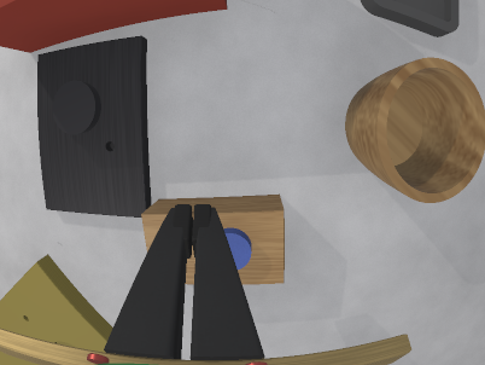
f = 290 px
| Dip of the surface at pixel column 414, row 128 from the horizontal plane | 0° |
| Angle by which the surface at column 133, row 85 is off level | 0° |
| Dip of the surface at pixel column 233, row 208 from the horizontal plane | 88° |
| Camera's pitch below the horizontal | 77° |
